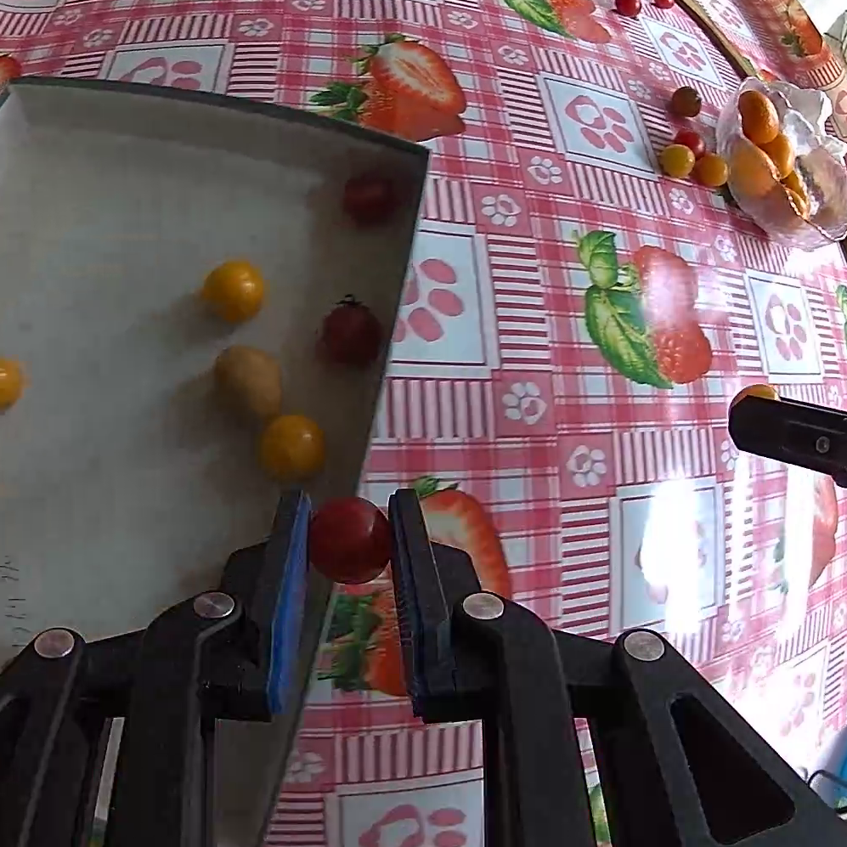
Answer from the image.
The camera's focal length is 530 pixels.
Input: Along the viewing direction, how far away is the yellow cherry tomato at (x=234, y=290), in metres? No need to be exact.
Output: 0.19 m
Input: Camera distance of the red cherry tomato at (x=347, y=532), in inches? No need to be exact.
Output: 4 in
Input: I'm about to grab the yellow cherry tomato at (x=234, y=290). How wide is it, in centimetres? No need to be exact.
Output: 2 cm
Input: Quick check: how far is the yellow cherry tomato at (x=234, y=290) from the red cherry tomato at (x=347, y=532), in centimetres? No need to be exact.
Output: 11 cm
